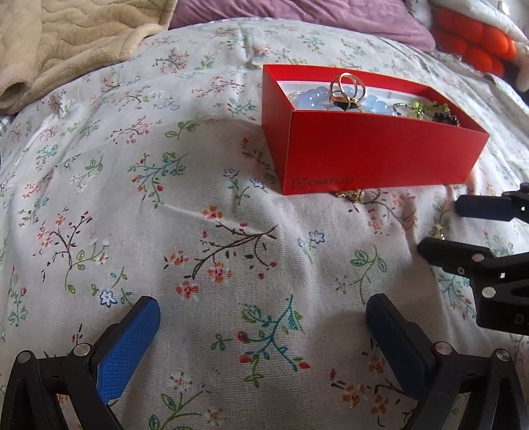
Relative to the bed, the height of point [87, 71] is 1 inch.
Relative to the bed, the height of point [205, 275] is 0 inches.
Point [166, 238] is 0 inches above the bed.
